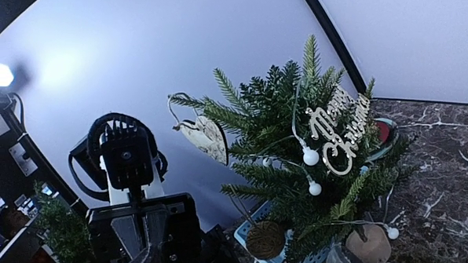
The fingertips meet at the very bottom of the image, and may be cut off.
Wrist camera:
Input: Approach-axis distance from fingertips to the wooden heart near (205,133), please. Give it in centimeters. Just the number.
Output: 22.6
Input: By how much should the gripper move forward to bring its tips level with the twine ball near (265,239)? Give it in centimeters. Just the number.
Output: 16.6
Input: Compute the lateral displacement of the wooden heart near (205,133) from the center of the fingertips. Give it in centimeters. Just the number. Use signs: + is right.
Output: -4.8
Input: Exercise: find the lateral displacement from the fingertips to the twine ball near (265,239). Give it in centimeters. Just the number. Positive means right.
Output: 2.7
